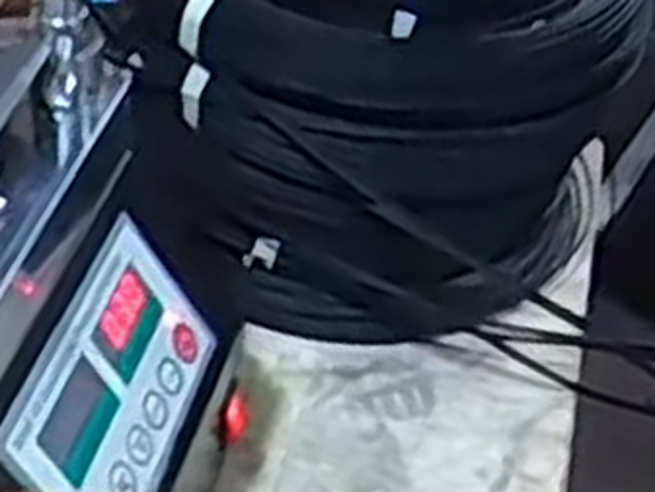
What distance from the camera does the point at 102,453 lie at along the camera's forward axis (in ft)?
2.057

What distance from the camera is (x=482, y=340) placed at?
882 mm

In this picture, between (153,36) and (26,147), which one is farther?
(153,36)

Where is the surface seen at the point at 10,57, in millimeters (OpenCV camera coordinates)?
(-138, -82, 618)

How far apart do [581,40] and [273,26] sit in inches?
7.03

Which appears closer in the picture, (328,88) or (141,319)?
(141,319)

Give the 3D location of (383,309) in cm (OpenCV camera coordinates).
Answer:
(3.3, 3.8, 87.3)

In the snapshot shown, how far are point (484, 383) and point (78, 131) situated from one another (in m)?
0.334

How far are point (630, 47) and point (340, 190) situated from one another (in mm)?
211

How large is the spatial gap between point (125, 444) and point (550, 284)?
374 millimetres

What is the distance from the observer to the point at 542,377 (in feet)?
2.855

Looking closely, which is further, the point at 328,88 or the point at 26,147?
the point at 328,88

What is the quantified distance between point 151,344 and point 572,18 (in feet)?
1.044

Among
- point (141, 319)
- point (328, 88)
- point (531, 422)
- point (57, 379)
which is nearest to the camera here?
point (57, 379)

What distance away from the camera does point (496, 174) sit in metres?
0.843

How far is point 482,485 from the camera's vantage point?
0.813 metres

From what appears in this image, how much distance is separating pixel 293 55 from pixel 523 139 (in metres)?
0.152

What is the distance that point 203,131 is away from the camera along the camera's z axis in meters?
0.826

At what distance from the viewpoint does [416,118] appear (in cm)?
77.5

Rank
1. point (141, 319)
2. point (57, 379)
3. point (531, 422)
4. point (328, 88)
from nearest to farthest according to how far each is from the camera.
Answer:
point (57, 379) → point (141, 319) → point (328, 88) → point (531, 422)

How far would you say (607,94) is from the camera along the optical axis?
897 millimetres

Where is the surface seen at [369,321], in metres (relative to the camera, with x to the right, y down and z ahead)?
(0.025, 0.046, 0.882)

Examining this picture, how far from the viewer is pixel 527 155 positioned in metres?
0.857
